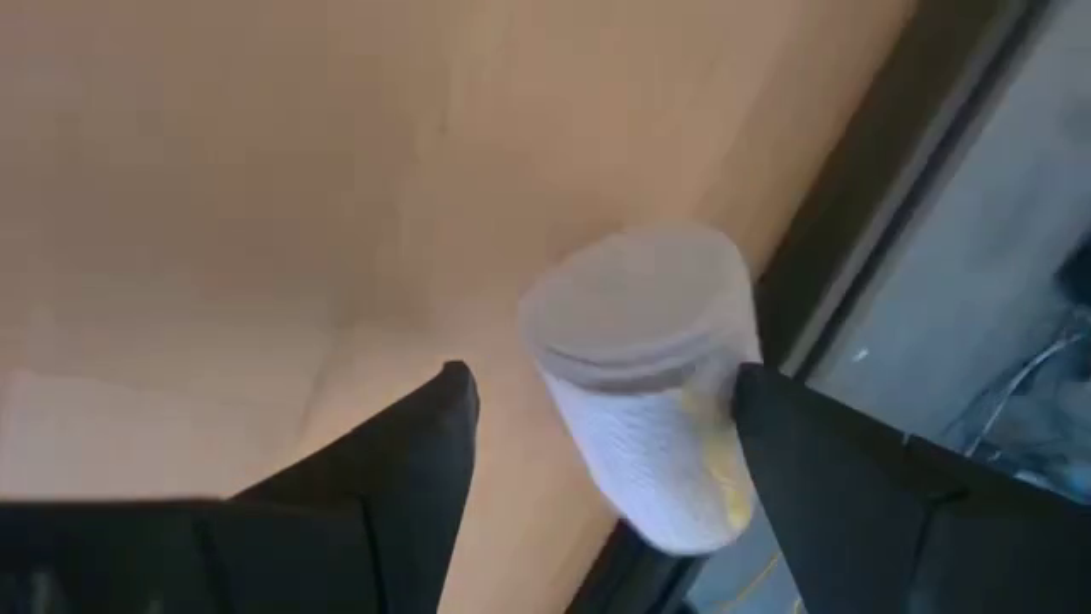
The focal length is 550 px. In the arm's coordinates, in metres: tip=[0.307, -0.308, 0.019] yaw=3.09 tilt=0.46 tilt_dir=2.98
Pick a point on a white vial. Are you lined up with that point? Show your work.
White vial: at (648, 384)
Spot straight below the gripper: (597, 396)
Gap right in the image ≈ 0.004 m
Gap up in the image ≈ 0.008 m
Image right, in the arm's axes = (cos(yaw), sin(yaw)) = (cos(3.09), sin(3.09)) = (-0.999, 0.052)
Image up, in the arm's axes = (-sin(yaw), cos(yaw)) = (-0.052, -0.999)
Move = gap right × image right + gap up × image up = 0.004 × (-0.999, 0.052) + 0.008 × (-0.052, -0.999) = (-0.004, -0.008) m
Goal = tip + move = (0.307, -0.308) + (-0.004, -0.008) = (0.303, -0.316) m
Length of the move = √((-0.004)² + (-0.008)²) = 0.009 m
Lined up (within 0.02 m)? 0.009 < 0.02, so yes
